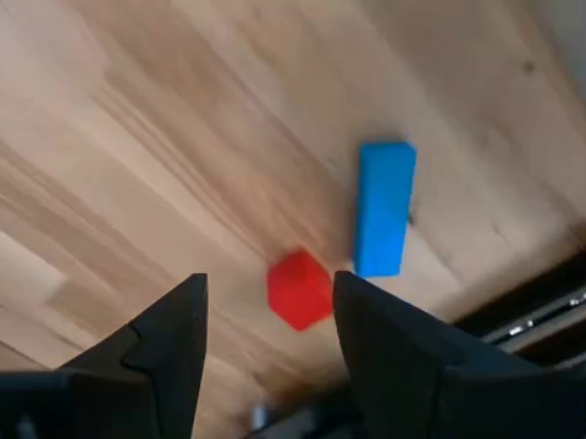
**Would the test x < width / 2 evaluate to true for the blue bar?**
No

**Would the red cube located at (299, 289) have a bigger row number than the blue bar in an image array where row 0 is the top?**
Yes

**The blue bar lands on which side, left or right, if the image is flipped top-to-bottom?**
Right

